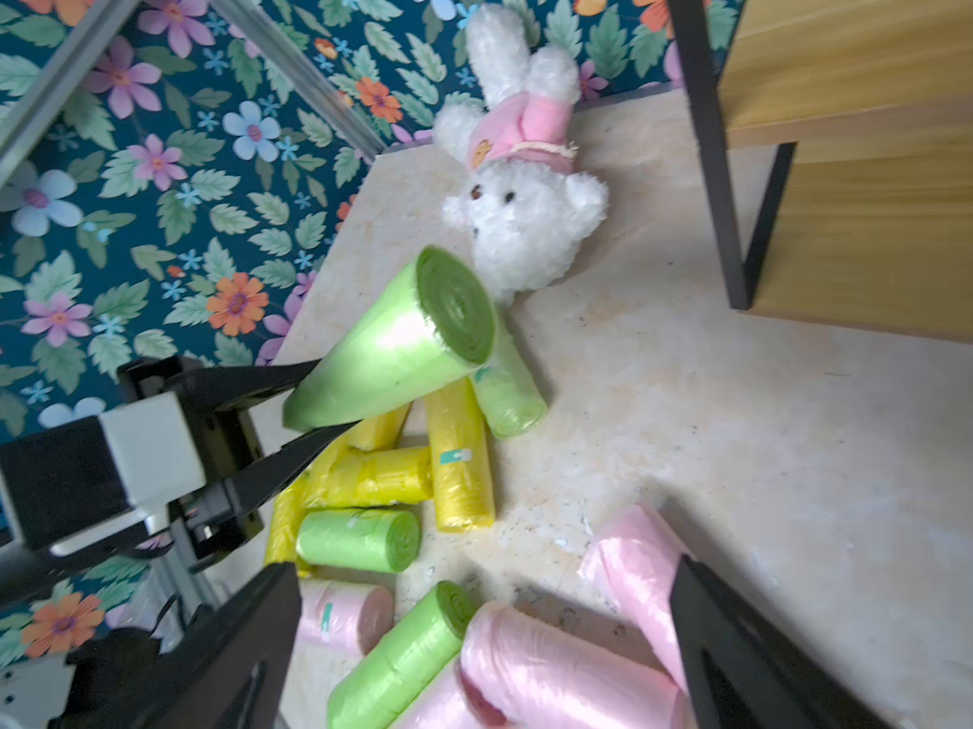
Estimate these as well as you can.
[INFO] lens-to-pale pink roll at (344, 622) distance (mm): 357
[INFO] lens-to-green roll at (423, 338) distance (mm): 151
[INFO] the green roll at (423, 338) grasp width (mm): 41
[INFO] est. distance the green roll at (423, 338) to the pale pink roll at (344, 622) (mm): 317
